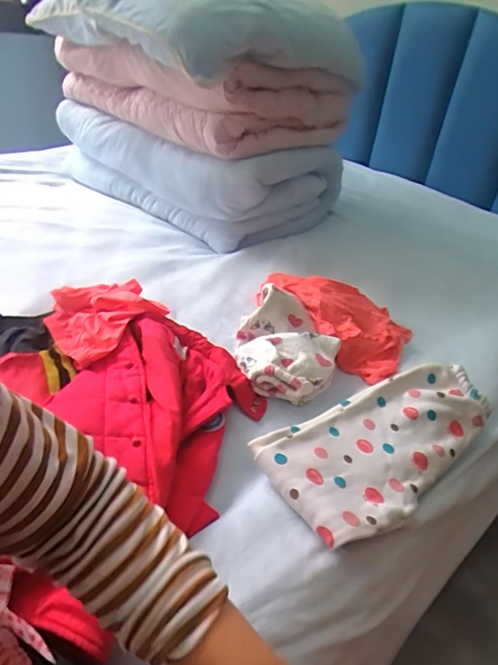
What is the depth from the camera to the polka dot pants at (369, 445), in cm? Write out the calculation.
Edge pixels: (282, 499), (488, 404)
Real size across the line of sight ≈ 33.7 cm
Apparent size = √((488 − 282)² + (499 − 404)²) = 227 px
Focal length ≈ 440 px
Distance = focal length × real size / apparent size = 440 × 33.7 / 227 = 65.3 cm
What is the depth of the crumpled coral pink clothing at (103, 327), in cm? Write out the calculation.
Edge pixels: (54, 345), (141, 287)
Real size across the line of sight ≈ 18.9 cm
Apparent size = √((141 − 54)² + (345 − 287)²) = 105 px
Distance = focal length × real size / apparent size = 440 × 18.9 / 105 = 79.2 cm
